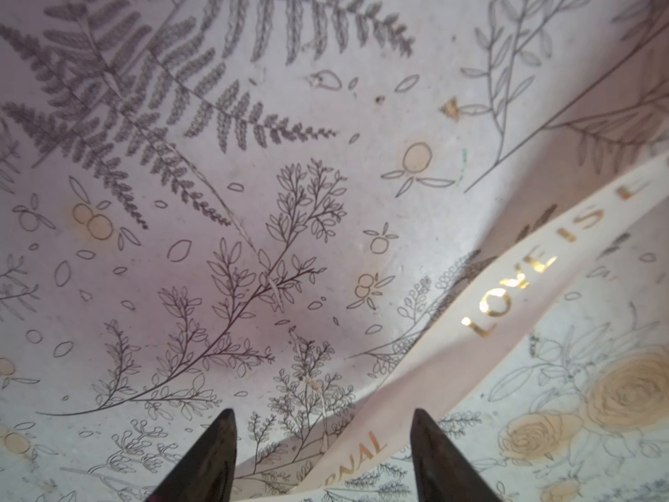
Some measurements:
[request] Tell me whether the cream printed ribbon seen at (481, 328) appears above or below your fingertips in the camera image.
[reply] above
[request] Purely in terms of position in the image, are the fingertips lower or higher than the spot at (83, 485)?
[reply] higher
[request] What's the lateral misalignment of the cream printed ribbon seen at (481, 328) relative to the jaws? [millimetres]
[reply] right: 59mm
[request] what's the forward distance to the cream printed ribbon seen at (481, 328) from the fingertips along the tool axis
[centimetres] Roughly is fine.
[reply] 2cm
